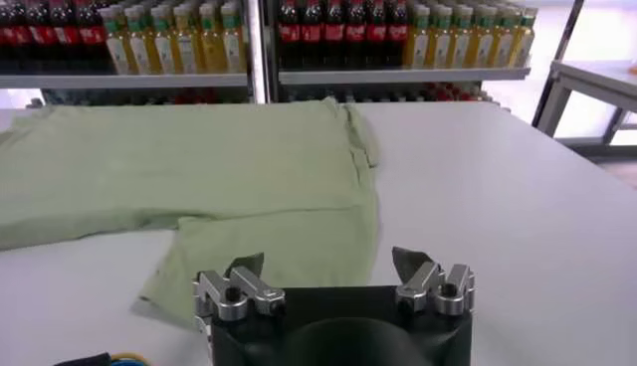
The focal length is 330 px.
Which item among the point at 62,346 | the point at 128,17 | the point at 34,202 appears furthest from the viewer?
the point at 128,17

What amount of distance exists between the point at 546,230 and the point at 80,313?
0.411 meters

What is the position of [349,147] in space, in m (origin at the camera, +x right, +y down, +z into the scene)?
(0.039, -0.055, 0.463)

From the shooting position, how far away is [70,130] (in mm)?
518

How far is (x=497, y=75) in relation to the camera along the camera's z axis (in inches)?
45.09

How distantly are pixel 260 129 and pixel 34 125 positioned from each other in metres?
0.368

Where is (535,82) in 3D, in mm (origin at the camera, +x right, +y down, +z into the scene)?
(1104, -542, 1690)

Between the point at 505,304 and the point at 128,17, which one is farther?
the point at 128,17

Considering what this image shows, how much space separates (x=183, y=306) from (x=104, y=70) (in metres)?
1.145

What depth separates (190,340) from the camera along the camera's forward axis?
0.724 ft

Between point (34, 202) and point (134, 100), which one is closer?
point (34, 202)

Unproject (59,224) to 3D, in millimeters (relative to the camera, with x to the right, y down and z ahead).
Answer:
(-250, 35, 310)

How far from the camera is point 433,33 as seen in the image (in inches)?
42.69

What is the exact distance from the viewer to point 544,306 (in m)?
0.248

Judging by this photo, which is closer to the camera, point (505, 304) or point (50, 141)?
point (505, 304)

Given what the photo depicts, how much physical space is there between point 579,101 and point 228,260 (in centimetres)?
241.6

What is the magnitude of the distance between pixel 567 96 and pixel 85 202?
1.252m

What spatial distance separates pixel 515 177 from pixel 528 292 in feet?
0.639

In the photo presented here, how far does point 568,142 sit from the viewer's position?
211.4cm

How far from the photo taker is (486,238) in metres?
0.313

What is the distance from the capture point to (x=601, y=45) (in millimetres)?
1714

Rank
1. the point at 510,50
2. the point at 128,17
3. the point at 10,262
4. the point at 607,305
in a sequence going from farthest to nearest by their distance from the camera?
the point at 510,50
the point at 128,17
the point at 10,262
the point at 607,305

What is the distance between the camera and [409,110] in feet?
1.973
